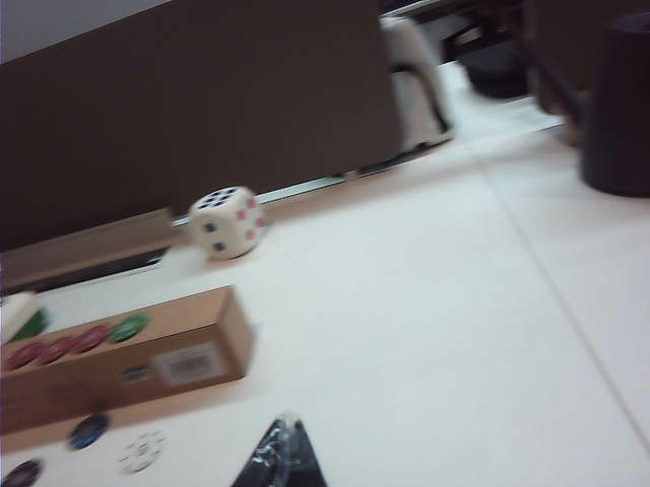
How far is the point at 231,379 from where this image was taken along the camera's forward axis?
17.41 inches

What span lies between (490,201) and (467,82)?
64.3cm

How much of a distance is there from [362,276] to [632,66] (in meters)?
0.347

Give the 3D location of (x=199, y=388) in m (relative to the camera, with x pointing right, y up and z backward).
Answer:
(-0.126, -0.141, -0.446)

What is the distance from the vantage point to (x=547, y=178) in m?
0.602

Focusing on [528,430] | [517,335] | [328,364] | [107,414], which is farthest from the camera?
[107,414]

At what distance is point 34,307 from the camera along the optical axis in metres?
0.643

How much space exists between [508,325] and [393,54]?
1.666 feet

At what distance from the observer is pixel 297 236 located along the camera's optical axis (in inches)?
26.48

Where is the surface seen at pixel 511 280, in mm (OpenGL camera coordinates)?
(175, -37, -448)

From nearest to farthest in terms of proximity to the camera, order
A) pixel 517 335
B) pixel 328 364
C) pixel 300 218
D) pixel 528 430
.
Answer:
pixel 528 430
pixel 517 335
pixel 328 364
pixel 300 218

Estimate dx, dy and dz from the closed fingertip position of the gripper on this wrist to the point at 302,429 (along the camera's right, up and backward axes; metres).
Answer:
(-0.013, -0.105, -0.254)

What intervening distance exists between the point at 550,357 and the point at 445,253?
187 mm

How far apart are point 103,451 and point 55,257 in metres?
0.548

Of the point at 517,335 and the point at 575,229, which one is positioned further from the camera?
the point at 575,229

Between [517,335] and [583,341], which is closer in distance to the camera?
[583,341]

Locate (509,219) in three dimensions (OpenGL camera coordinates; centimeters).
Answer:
(20.9, 2.6, -54.1)

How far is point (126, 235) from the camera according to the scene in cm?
81.9

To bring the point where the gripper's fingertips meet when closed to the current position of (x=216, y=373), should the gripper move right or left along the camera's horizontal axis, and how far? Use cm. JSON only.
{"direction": "left", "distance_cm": 9.9}

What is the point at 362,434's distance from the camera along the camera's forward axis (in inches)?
13.62

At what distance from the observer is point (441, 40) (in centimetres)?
335.2

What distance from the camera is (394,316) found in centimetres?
45.3

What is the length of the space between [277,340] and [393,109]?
0.427m

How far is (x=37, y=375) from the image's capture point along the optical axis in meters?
0.442

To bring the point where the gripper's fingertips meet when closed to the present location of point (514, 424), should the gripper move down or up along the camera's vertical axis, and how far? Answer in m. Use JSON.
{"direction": "down", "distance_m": 0.087}

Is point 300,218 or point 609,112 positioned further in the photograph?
point 300,218

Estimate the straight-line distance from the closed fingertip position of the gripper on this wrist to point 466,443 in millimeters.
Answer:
261
